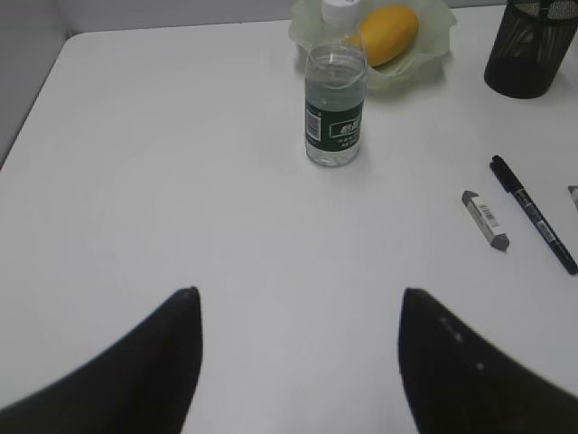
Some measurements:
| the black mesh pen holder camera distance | 19.1in |
